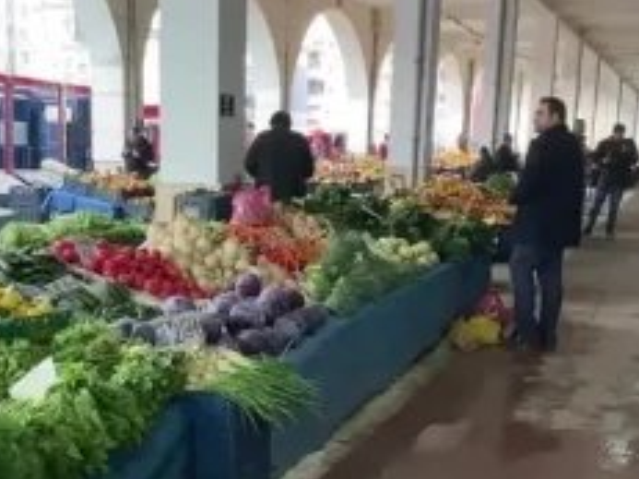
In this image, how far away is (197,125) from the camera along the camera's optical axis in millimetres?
7909

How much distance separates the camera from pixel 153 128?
1861 cm

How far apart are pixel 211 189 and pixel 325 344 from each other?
3088 mm

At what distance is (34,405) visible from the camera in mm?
2987

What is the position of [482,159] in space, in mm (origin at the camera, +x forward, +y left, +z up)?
(16783, -2544, 1236)

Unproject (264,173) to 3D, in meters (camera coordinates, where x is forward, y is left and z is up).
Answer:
(9.78, 0.54, 0.61)

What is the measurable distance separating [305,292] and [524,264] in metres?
2.68

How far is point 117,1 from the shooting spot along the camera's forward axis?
15.2m

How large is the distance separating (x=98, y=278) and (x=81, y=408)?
6.97 feet

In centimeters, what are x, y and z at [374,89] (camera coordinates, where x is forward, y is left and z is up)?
(2691, -134, 375)

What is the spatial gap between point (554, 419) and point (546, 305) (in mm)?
1973

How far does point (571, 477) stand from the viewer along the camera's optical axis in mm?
5026

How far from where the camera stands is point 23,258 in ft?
17.1

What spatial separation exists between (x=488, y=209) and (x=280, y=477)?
6.42 m

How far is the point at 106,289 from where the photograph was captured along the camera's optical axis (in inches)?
191

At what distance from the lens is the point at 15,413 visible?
9.34 ft

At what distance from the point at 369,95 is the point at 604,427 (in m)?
21.5

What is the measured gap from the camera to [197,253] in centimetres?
594
